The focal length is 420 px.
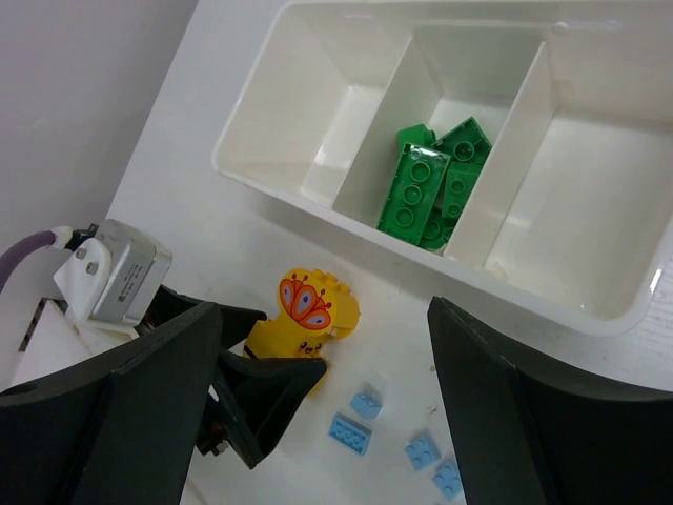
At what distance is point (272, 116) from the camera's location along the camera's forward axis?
1.106 feet

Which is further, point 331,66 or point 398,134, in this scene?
point 331,66

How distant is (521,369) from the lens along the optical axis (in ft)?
0.268

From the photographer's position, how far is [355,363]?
310 mm

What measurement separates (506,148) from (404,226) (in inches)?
3.15

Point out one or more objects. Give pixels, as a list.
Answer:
- white three-compartment tray (346,215)

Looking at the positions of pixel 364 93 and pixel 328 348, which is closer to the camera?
pixel 328 348

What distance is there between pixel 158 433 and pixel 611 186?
258 mm

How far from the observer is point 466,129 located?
262 mm

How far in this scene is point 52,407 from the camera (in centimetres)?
6.3

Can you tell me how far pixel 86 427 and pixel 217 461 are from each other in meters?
0.339

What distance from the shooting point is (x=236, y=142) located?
12.76 inches

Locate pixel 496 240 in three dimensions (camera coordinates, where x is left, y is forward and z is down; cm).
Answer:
(-10.2, 26.7, -1.0)

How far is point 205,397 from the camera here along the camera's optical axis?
132 millimetres

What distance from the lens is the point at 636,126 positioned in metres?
0.236

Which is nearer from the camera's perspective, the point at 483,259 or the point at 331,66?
the point at 483,259

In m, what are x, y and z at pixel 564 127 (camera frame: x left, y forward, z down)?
(-0.143, 0.260, -0.081)

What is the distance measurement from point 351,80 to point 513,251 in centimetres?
21.4
